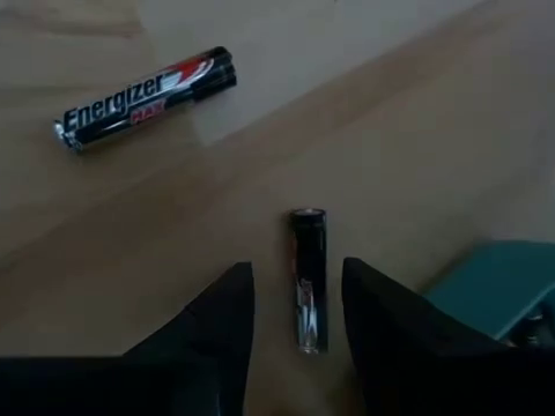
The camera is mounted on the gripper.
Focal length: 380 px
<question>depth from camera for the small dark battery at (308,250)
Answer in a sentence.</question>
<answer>It's about 4.3 in away.</answer>
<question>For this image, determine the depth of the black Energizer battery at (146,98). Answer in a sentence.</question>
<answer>It's roughly 3.3 in from the lens.</answer>
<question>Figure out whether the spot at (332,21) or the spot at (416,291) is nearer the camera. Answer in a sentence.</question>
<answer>The spot at (332,21) is closer to the camera.</answer>
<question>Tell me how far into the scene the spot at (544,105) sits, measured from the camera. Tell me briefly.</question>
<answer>About 5.7 in from the camera.</answer>
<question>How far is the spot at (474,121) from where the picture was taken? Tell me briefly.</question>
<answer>About 5.2 in.</answer>
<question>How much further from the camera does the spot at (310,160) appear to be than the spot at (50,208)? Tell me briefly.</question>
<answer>Looks like 1.0 in.</answer>
